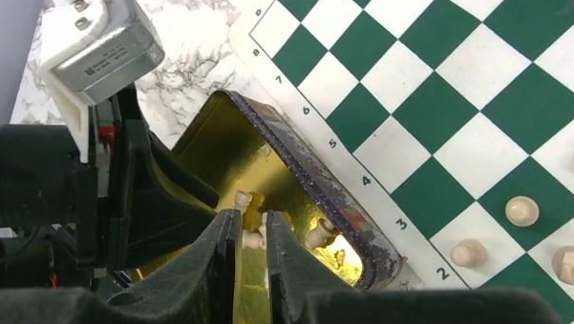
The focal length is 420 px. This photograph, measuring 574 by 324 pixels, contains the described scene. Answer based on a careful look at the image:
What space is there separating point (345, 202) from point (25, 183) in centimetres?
18.2

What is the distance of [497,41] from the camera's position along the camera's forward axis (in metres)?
0.25

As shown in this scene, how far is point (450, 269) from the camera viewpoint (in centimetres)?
24.7

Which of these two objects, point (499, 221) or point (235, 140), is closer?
point (499, 221)

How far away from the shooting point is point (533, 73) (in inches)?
9.24

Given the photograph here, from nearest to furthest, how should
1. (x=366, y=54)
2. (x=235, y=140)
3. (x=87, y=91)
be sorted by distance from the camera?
(x=87, y=91) < (x=366, y=54) < (x=235, y=140)

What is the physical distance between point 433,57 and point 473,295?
0.26m

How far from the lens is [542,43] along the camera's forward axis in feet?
0.77

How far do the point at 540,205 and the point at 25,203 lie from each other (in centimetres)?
26.8

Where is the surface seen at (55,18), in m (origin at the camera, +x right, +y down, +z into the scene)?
(-0.099, -0.062, 0.172)

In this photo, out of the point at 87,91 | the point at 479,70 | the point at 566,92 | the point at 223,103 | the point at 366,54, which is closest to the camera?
the point at 87,91

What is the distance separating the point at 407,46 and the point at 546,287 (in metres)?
0.16

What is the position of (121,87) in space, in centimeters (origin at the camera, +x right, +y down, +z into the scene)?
(-7.2, -3.3, 17.8)

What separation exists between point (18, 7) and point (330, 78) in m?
0.57

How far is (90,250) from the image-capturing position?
0.734ft

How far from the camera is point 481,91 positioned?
24.8 centimetres

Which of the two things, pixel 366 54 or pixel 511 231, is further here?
pixel 366 54

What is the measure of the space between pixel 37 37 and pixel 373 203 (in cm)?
56.9

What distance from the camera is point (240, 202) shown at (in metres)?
0.32

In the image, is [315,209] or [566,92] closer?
[566,92]

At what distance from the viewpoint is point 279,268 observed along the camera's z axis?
0.09 meters

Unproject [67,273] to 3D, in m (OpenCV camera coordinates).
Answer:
(-0.254, 0.129, 0.464)

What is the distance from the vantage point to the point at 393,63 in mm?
280
